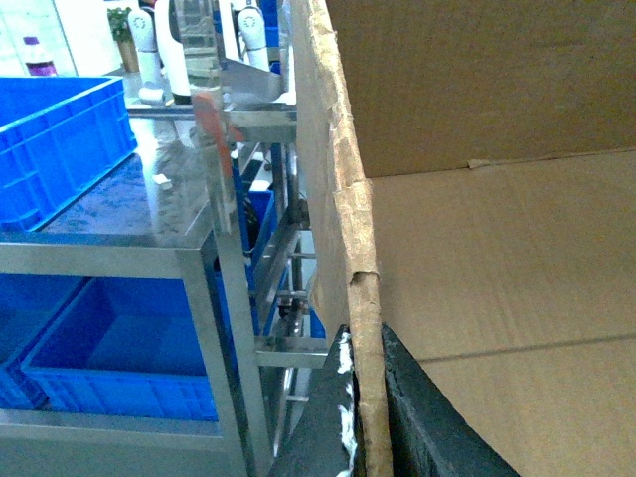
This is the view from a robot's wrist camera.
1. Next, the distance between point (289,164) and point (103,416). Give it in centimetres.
86.8
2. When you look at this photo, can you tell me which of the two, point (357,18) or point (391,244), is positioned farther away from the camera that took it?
point (391,244)
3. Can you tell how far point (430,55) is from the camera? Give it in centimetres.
23.8
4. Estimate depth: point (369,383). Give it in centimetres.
7.9
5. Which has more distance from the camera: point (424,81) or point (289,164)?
point (289,164)
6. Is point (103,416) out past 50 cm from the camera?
yes
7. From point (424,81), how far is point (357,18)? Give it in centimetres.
6.3
